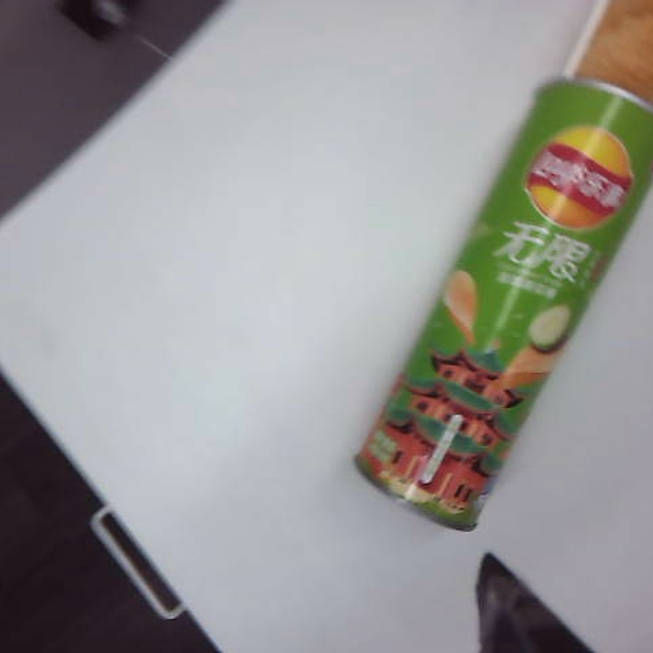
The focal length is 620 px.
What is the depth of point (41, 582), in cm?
120.1
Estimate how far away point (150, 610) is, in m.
1.142
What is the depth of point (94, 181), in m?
0.406
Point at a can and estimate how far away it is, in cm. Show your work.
Pixel: (591, 146)
Edges: (406, 501), (621, 89)
Span in the image = √((621 - 406)² + (501 - 89)²) = 465 px
True span ≈ 20.4 cm
Distance = focal length · true span / span in the image = 620 · 20.4 / 465 = 27.2 cm
